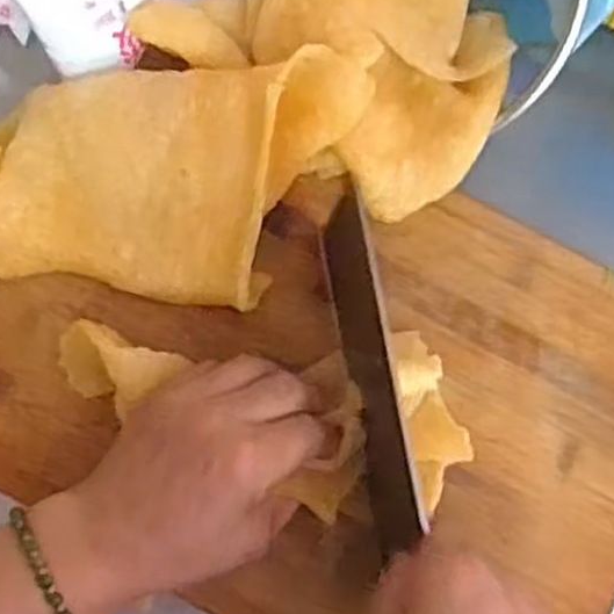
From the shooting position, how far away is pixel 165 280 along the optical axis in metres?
0.433

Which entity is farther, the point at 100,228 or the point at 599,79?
the point at 599,79

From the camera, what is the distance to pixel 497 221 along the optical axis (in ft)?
1.568

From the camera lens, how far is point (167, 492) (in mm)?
356

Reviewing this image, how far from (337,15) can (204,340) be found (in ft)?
0.577

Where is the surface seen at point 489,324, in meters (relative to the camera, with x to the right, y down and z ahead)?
(0.094, 0.009, 0.464)

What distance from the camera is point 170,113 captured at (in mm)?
428

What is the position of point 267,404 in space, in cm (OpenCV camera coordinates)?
(-1.8, 4.3, 38.4)

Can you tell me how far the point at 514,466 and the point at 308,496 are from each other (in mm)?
111

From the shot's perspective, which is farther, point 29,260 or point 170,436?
point 29,260

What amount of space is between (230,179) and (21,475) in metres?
0.181

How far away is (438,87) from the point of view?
0.442 metres

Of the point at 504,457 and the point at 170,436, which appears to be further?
the point at 504,457

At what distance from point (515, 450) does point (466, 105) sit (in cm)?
17.5

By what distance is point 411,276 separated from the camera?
0.469m

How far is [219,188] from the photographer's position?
42.5cm

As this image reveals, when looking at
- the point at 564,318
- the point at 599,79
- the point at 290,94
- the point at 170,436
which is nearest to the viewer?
the point at 170,436

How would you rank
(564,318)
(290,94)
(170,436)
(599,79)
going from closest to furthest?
1. (170,436)
2. (290,94)
3. (564,318)
4. (599,79)

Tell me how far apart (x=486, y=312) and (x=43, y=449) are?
0.786ft

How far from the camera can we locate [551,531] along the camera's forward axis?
44.1cm

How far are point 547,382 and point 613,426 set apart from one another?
39mm

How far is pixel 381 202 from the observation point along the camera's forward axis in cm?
45.2

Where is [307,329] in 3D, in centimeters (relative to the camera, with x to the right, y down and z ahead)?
(-0.1, 1.2, 46.3)
